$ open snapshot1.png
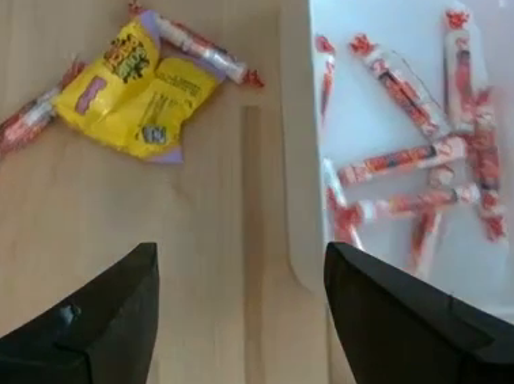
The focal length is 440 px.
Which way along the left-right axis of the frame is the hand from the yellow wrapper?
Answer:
Right
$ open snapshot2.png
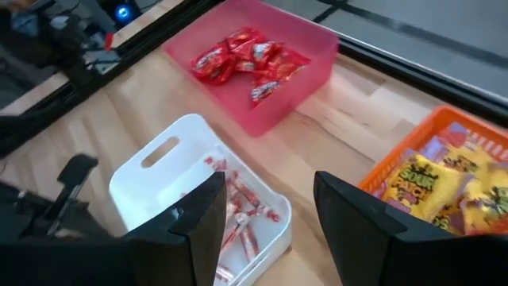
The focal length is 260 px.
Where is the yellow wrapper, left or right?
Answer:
Right
